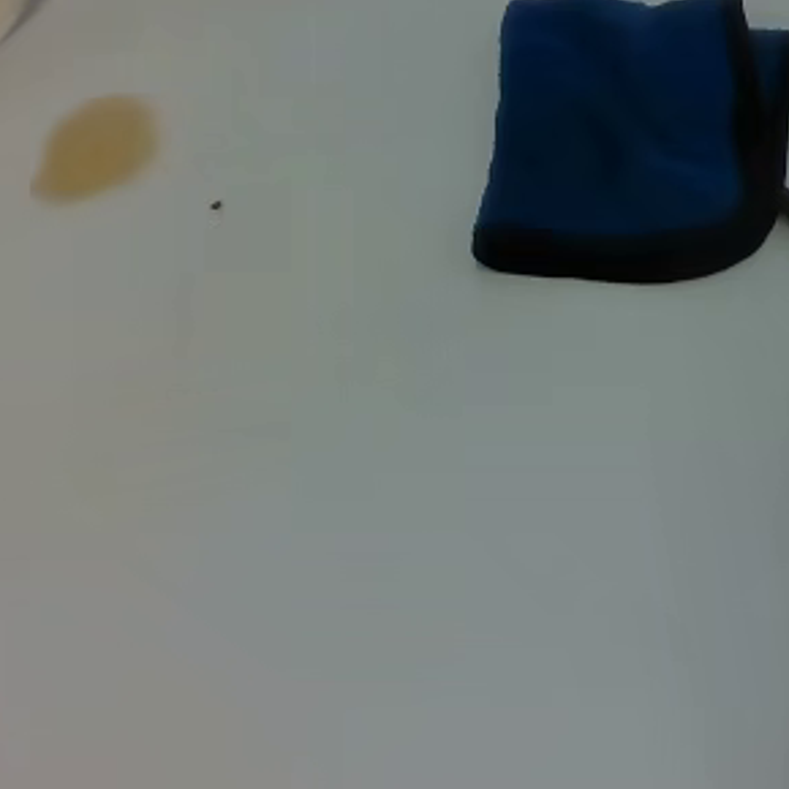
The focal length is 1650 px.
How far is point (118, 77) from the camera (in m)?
0.634
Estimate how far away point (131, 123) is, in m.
0.621
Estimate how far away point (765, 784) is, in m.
0.473
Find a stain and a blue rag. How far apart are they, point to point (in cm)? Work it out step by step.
Stain: pixel (99, 150), depth ≈ 61.5 cm
Blue rag: pixel (643, 123), depth ≈ 59.1 cm
Offset across the image ≈ 20.1 cm
Depth offset = 61.5 - 59.1 = 2.4 cm
Total distance = √(offset across the image² + depth offset²) = √(20.1² + 2.4²) = 20.2 cm
